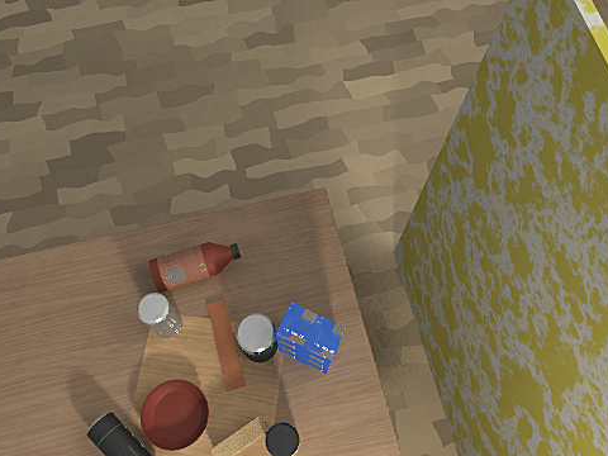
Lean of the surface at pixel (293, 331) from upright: 89°
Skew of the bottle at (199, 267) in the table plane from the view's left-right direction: 19°
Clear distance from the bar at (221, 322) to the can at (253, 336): 10 millimetres
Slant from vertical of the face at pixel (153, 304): 90°
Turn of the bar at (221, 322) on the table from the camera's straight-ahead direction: 17°
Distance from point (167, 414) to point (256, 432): 172 millimetres
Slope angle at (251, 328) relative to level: 0°
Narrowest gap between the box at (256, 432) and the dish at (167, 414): 30 millimetres
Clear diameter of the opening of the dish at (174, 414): 115 millimetres
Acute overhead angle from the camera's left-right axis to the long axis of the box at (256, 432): 34°
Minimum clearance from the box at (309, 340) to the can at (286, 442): 110 millimetres
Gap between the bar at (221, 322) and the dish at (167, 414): 41 millimetres
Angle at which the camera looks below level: 68°
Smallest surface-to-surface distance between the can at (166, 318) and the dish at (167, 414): 80 millimetres
